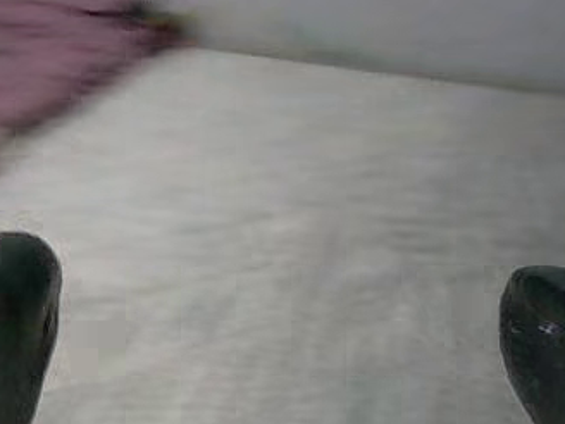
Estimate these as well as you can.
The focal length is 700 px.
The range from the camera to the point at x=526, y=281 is 99 mm.
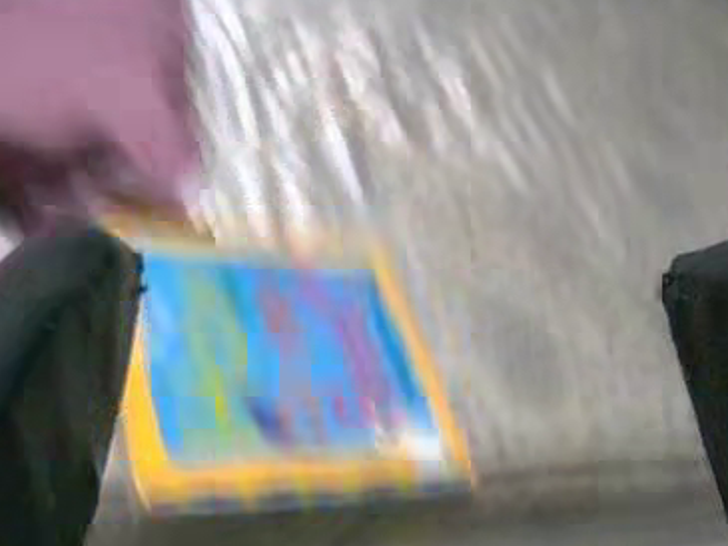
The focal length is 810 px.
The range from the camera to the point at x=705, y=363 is 97 mm.
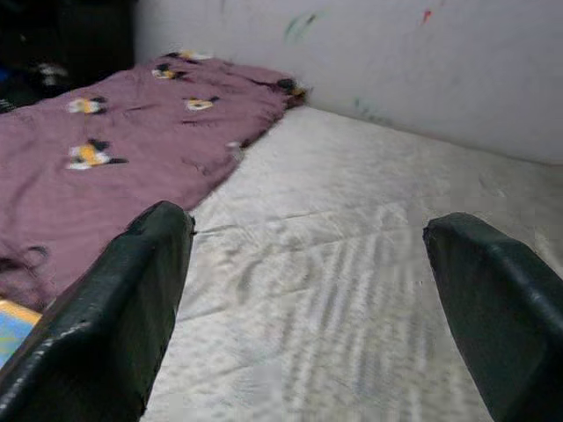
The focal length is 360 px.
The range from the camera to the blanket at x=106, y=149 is 841 mm.
